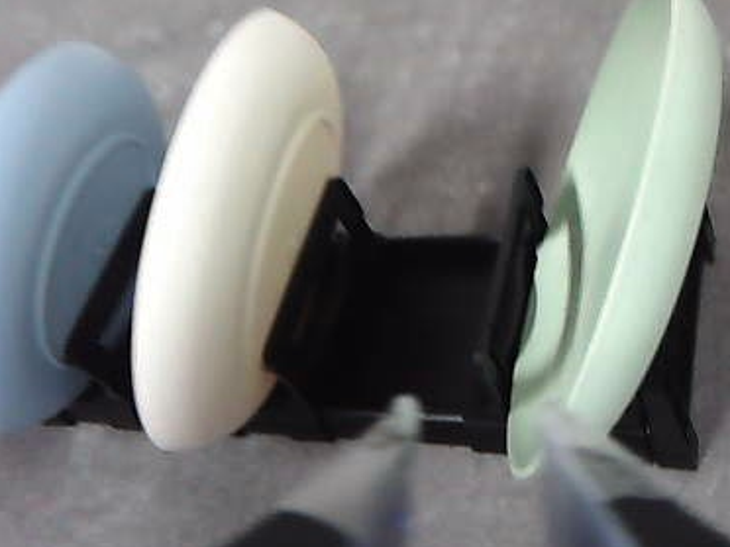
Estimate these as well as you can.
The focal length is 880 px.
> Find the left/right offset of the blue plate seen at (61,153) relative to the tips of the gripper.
Left by 187 mm
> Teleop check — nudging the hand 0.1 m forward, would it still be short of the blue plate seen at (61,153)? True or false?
True
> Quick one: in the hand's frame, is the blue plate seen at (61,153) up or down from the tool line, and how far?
Down by 28 mm
